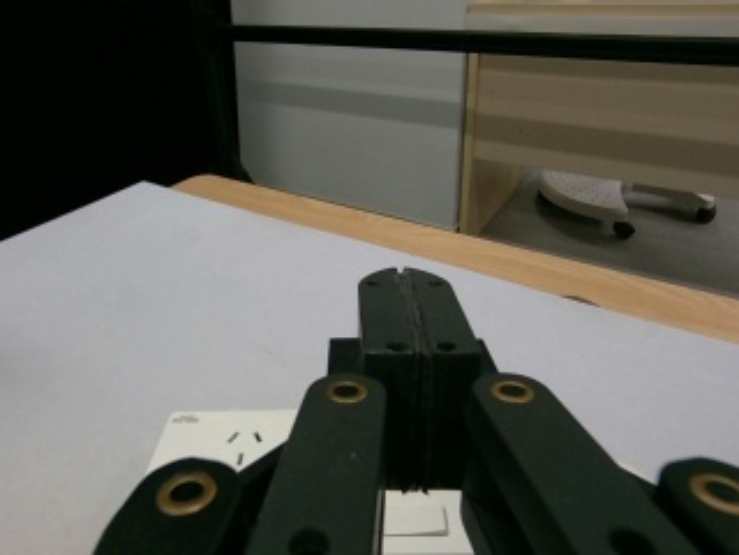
Work out how far point (x=338, y=181) is from the camera's viewpoint. In m, please. Tell me briefly.

Around 1.76 m.

How far away from the viewer does point (x=599, y=151) sit? In m, please. Tell me briefly.

Point (x=599, y=151) sits about 1.34 m away.

Relative to the camera, is point (x=546, y=239) farther off than the strip near (x=215, y=442)?

yes

Quick one: depth of point (x=474, y=89)? In m, please. Tell me briefly.

1.41 m from the camera.

